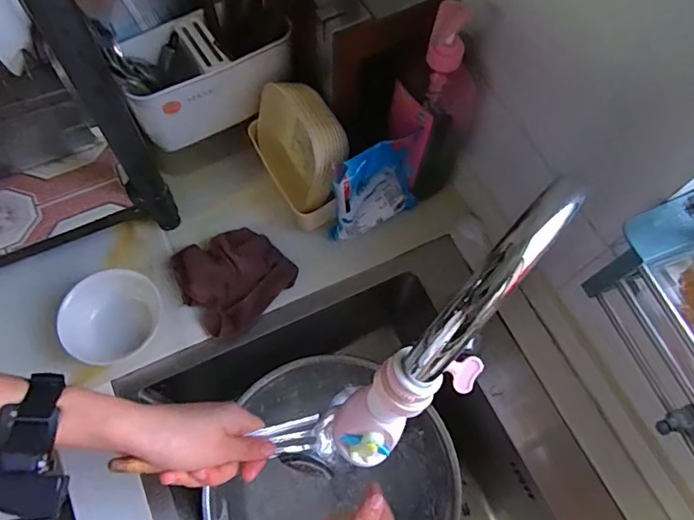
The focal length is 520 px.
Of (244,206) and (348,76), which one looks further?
(244,206)

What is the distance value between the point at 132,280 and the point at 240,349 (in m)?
0.149

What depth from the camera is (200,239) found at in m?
0.670

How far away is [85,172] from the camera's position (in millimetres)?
607

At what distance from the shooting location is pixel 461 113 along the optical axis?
58.7 centimetres

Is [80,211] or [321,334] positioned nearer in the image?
[80,211]

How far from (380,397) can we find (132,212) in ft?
1.317

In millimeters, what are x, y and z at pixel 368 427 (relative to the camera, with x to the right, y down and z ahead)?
(15, 115, 354)

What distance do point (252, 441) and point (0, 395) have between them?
0.614 ft

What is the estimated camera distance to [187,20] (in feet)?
1.955

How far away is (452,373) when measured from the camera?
0.344m

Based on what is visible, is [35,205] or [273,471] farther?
[273,471]

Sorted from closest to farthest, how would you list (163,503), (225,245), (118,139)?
(118,139) < (163,503) < (225,245)

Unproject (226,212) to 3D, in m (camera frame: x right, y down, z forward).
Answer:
(-0.158, -0.062, 0.680)

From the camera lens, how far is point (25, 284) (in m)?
0.618

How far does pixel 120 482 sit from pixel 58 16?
0.445 m

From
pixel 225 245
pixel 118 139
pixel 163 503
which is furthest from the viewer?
pixel 225 245

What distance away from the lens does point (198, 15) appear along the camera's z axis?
0.609 meters

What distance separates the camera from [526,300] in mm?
664

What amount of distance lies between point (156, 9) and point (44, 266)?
1.090 feet

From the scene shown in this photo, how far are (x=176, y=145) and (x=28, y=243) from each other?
19.9cm

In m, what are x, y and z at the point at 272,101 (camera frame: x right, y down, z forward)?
(-0.089, -0.191, 0.625)

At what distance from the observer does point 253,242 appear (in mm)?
630
